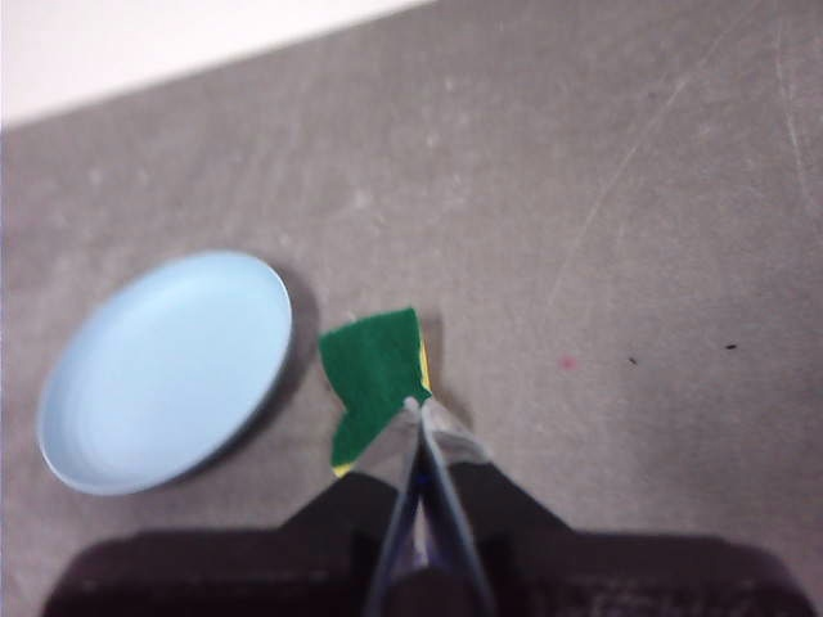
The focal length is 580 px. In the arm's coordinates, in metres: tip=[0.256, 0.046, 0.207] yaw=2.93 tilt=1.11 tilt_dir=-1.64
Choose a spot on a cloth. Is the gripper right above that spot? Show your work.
Cloth: pixel (374, 378)
Going straight down, the gripper lands: below the picture
Gap right in the picture ≈ -0.071 m
Gap up in the picture ≈ 0.127 m
Picture right, in the arm's axes = (cos(yaw), sin(yaw)) = (cos(2.93), sin(2.93)) = (-0.978, 0.210)
Picture up, in the arm's axes = (-sin(yaw), cos(yaw)) = (-0.210, -0.978)
Move = gap right × picture right + gap up × picture up = -0.071 × (-0.978, 0.210) + 0.127 × (-0.210, -0.978) = (0.043, -0.139) m
Target = tip + move = (0.256, 0.046) + (0.043, -0.139) = (0.299, -0.093) m
Distance to move = √(0.043² + (-0.139)²) = 0.145 m
Lined up (within 0.02 m)? 0.145 ≥ 0.02, so no
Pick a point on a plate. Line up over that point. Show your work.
Plate: pixel (165, 368)
Going straight down, the gripper lands: below the picture
Gap right in the picture ≈ -0.252 m
Gap up in the picture ≈ 0.186 m
Picture right, in the arm's axes = (cos(yaw), sin(yaw)) = (cos(2.93), sin(2.93)) = (-0.978, 0.210)
Picture up, in the arm's axes = (-sin(yaw), cos(yaw)) = (-0.210, -0.978)
Move = gap right × picture right + gap up × picture up = -0.252 × (-0.978, 0.210) + 0.186 × (-0.210, -0.978) = (0.207, -0.235) m
Target = tip + move = (0.256, 0.046) + (0.207, -0.235) = (0.463, -0.189) m
Distance to move = √(0.207² + (-0.235)²) = 0.313 m
Lined up before moving (within 0.02 m)? 0.313 ≥ 0.02, so no
